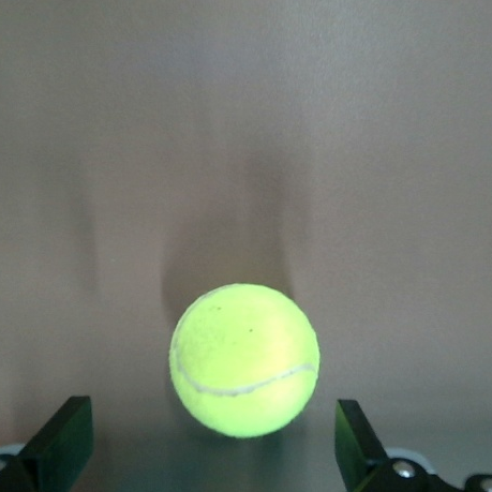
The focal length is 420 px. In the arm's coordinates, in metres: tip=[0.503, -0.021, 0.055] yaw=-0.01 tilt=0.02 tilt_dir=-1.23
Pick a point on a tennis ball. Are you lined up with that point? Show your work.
Tennis ball: pixel (243, 357)
Spot straight below the gripper: (217, 408)
Offset right in the image ≈ 0.011 m
Offset up in the image ≈ 0.025 m
Image right, in the arm's axes = (cos(yaw), sin(yaw)) = (cos(-0.01), sin(-0.01)) = (1.000, -0.010)
Image up, in the arm's axes = (-sin(yaw), cos(yaw)) = (0.010, 1.000)
Move = offset right × image right + offset up × image up = 0.011 × (1.000, -0.010) + 0.025 × (0.010, 1.000) = (0.011, 0.025) m
Target = tip + move = (0.503, -0.021) + (0.011, 0.025) = (0.514, 0.004) m
Length of the move = √(0.011² + 0.025²) = 0.027 m
Lined up (within 0.02 m)? 0.027 ≥ 0.02, so no
